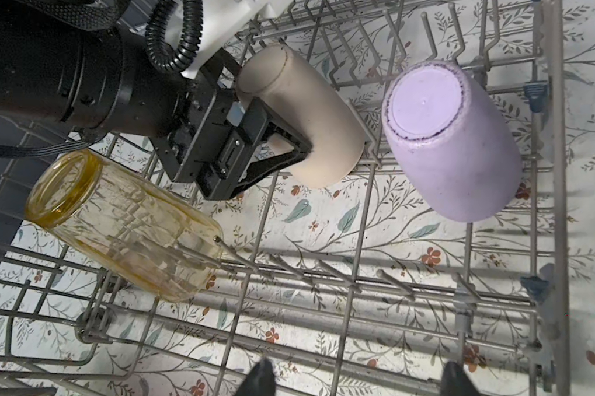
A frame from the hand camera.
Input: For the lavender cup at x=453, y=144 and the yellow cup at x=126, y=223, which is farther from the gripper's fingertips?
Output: the yellow cup
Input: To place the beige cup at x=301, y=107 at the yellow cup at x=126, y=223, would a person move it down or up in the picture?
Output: down
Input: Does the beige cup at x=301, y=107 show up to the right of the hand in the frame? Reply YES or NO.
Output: NO
